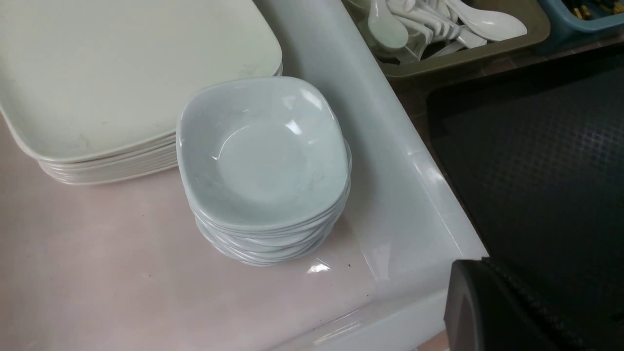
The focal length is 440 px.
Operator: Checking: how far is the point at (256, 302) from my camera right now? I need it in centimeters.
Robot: 40.8 cm
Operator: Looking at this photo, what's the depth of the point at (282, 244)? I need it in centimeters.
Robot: 33.2 cm
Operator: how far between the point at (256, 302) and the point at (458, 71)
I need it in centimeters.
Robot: 35.8 cm
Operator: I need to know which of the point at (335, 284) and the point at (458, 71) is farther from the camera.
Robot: The point at (458, 71)
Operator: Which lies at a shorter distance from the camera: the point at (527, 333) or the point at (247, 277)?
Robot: The point at (527, 333)
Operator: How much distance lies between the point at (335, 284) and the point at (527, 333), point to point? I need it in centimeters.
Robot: 34.5 cm
